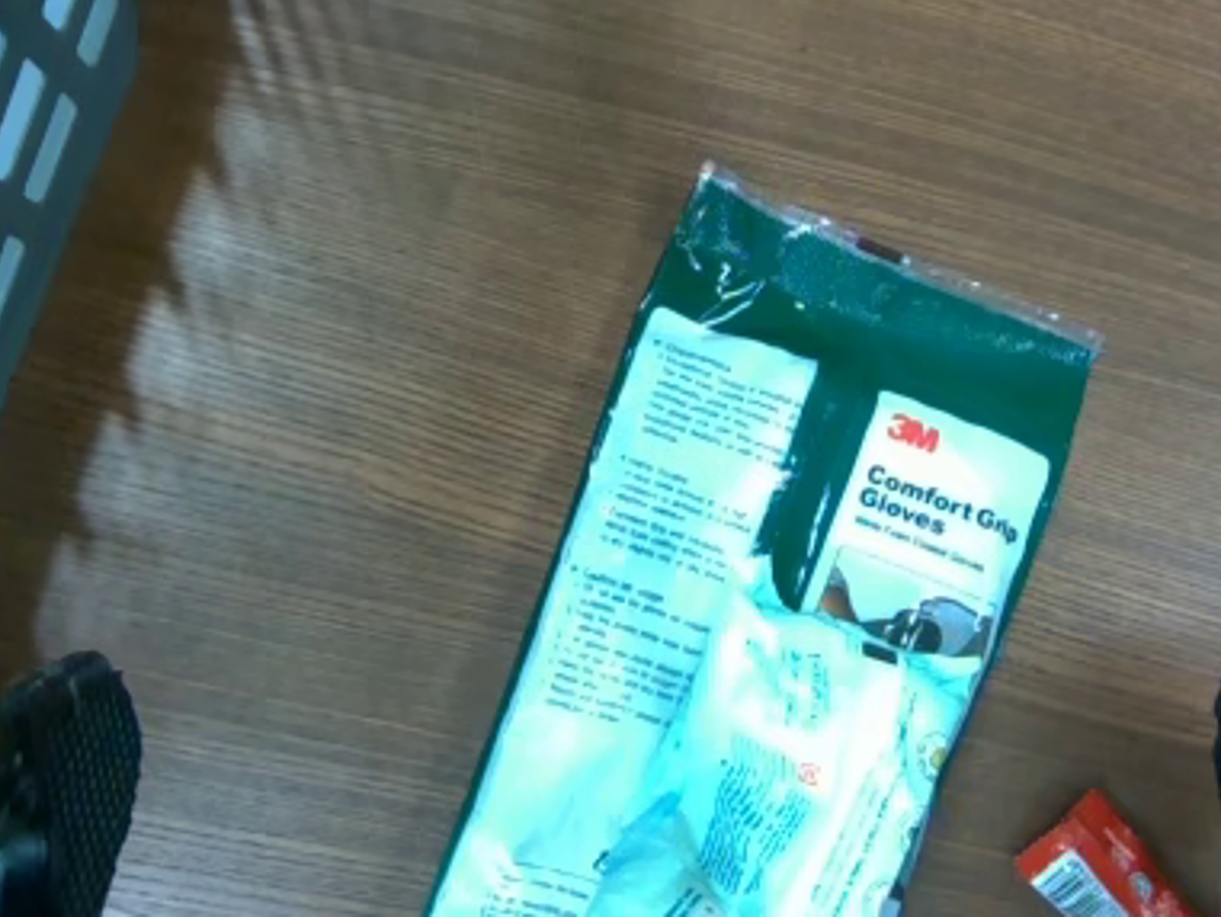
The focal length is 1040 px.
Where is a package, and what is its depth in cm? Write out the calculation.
Location: (828, 447)
Edge pixels: (565, 538), (980, 683)
Span in pixels = sqrt((980 - 565)**2 + (683 - 538)**2) = 440 px
Actual span ~ 12.6 cm
Depth = focal length * actual span / span in pixels = 1040 * 12.6 / 440 = 29.8 cm
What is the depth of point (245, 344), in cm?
29.8
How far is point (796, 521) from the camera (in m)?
0.297
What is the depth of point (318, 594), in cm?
29.2
